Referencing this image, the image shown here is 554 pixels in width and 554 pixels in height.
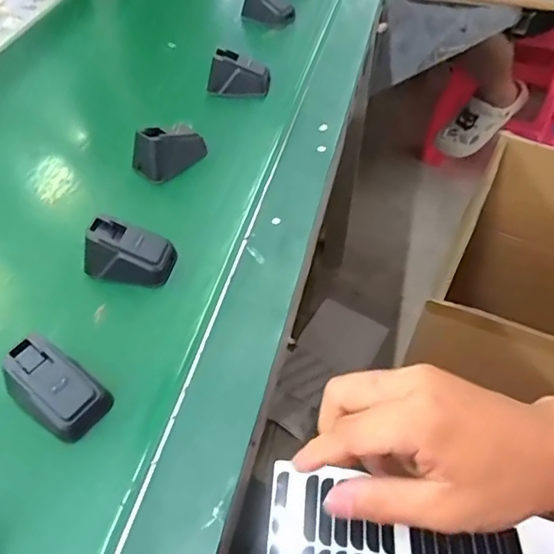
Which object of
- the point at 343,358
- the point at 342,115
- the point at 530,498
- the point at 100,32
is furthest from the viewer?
the point at 343,358

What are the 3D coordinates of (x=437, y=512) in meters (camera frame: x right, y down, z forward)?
(0.078, 0.115, 0.252)

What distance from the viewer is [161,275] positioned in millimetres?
401

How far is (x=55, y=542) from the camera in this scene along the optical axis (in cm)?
30.7

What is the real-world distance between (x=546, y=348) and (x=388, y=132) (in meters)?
1.301

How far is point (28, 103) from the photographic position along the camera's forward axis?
1.084 meters

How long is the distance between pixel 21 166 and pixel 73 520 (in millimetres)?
1035

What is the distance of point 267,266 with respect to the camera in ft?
1.348

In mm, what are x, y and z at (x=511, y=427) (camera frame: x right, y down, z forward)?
(117, 75, 261)

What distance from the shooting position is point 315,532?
294 millimetres

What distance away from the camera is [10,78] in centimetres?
104.0

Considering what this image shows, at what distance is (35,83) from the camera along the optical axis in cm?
106.4

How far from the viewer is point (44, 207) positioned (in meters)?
1.212

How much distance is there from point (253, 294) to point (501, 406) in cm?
19.0

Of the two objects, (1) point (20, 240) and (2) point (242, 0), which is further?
(1) point (20, 240)

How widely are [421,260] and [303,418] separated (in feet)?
1.672

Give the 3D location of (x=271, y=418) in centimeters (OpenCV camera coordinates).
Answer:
(-1.1, 29.6, 107.1)

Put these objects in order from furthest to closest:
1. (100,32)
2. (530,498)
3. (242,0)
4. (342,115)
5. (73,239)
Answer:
(73,239)
(100,32)
(242,0)
(342,115)
(530,498)

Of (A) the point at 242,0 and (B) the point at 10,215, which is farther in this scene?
(B) the point at 10,215

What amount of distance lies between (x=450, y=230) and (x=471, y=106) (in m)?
0.339

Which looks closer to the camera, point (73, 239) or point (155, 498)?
point (155, 498)

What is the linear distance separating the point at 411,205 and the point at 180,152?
100.3 centimetres

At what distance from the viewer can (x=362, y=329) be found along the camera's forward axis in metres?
1.185
